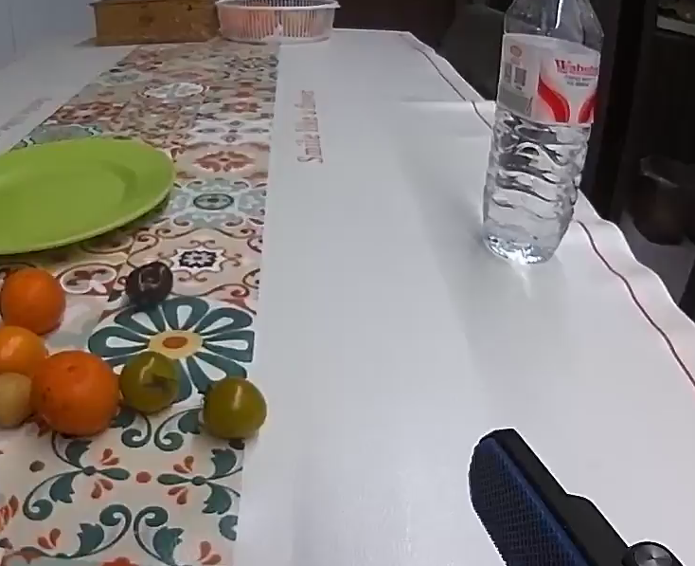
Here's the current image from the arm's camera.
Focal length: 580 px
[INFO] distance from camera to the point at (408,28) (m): 2.47
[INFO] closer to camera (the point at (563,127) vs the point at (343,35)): point at (563,127)
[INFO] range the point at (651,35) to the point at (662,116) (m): 0.34
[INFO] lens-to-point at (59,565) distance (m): 0.19
